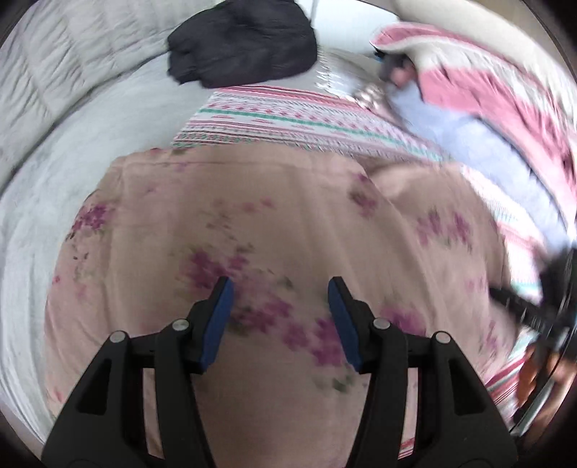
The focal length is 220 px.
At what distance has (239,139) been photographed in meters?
0.320

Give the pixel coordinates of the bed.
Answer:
(54, 173)

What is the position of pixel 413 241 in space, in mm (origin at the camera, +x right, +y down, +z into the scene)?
(111, 9, 163)

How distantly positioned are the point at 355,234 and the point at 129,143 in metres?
0.369

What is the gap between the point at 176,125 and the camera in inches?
12.94

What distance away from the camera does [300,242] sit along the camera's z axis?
0.157 m

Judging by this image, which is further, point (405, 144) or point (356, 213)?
point (405, 144)

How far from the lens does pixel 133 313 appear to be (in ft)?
0.353

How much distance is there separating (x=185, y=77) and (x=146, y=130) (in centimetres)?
21.5

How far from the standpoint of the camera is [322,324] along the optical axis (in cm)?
12.2

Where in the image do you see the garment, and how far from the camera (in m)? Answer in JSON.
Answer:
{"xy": [252, 230], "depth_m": 0.158}

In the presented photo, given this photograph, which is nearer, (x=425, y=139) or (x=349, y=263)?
(x=349, y=263)

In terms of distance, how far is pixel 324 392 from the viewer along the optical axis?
0.096 meters

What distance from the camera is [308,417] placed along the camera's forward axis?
86mm

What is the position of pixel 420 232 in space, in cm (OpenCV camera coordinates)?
(12.9, 0.2, 17.5)

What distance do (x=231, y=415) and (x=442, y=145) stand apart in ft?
1.829

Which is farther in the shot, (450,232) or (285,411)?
(450,232)

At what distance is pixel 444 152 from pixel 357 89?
32.9 cm

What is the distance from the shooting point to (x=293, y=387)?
97mm
